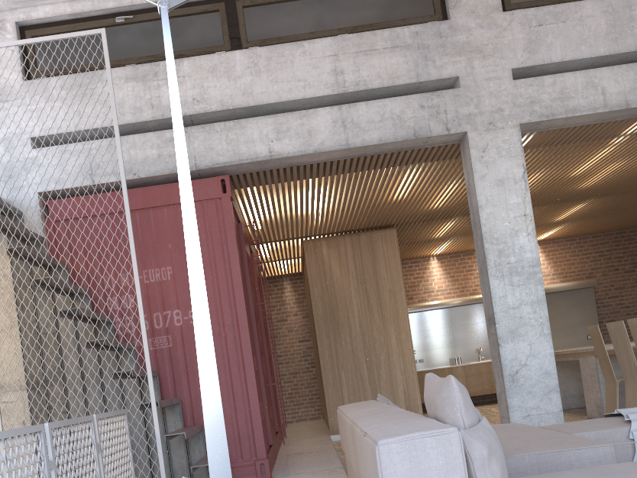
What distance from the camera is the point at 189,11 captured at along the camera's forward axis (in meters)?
7.26

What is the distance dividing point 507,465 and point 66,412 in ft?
14.7

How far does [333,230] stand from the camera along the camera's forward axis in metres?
10.6

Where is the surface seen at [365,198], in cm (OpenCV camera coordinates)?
(61, -51, 901)

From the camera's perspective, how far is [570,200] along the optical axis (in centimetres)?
1113

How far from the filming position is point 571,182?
9862mm

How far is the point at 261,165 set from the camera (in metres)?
7.04

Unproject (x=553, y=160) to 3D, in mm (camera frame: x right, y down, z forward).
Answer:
(2885, -932, 8639)

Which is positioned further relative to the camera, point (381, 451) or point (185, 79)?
point (185, 79)

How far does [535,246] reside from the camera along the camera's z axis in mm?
6776

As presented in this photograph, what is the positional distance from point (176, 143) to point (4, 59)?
16.6 feet

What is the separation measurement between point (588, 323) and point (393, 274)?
19.0 feet

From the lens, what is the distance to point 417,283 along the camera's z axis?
48.1 ft

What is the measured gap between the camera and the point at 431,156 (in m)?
7.65

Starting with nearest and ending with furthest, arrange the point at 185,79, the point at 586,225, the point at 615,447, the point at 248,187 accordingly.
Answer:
the point at 615,447 < the point at 185,79 < the point at 248,187 < the point at 586,225

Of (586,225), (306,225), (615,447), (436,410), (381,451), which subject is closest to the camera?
(381,451)

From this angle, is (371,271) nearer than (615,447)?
No

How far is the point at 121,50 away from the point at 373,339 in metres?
5.52

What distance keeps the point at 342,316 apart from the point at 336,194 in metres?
2.60

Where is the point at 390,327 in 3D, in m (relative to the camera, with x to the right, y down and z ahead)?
(1.14, 1.39, 10.48)

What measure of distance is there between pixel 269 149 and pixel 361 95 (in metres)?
1.11

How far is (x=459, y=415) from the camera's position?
278cm

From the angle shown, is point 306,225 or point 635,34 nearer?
point 635,34
